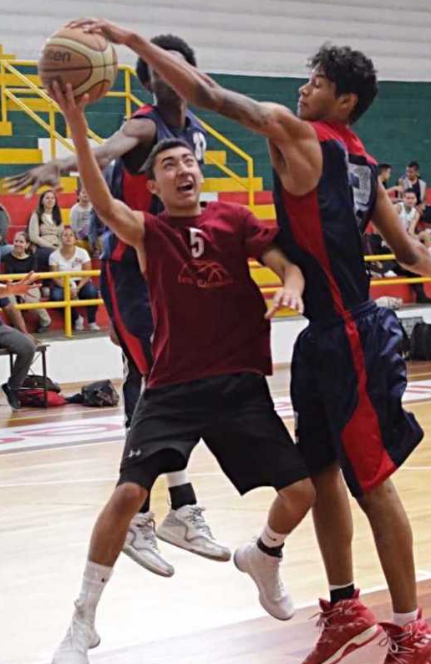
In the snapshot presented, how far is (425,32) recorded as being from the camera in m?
22.1

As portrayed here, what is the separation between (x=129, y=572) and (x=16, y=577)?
512mm

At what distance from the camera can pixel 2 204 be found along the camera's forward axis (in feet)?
49.8

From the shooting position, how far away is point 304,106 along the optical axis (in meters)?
4.04

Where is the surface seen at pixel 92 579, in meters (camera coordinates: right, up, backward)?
(-0.36, -0.73, -3.97)

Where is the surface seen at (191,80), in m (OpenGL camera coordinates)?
(-0.06, 0.68, -3.65)

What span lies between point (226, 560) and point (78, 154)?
177cm

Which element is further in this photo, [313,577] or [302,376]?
[313,577]

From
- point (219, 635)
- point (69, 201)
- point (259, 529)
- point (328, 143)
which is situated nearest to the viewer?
point (328, 143)

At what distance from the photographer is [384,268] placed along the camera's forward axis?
643 inches

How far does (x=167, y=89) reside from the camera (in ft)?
16.1

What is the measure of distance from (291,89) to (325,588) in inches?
576

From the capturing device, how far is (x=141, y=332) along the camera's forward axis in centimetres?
518

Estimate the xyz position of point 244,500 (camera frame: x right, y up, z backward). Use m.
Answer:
(0.16, -0.96, -7.67)

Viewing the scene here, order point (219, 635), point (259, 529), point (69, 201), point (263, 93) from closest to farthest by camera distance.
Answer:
1. point (219, 635)
2. point (259, 529)
3. point (69, 201)
4. point (263, 93)

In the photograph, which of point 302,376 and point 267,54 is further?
point 267,54

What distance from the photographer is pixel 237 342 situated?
13.6ft

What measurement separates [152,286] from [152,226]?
185 millimetres

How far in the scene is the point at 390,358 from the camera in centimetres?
402

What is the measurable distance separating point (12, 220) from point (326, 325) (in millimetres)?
11618

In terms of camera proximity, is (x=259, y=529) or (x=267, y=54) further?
(x=267, y=54)

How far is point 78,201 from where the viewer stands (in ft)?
49.3

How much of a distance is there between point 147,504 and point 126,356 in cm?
62
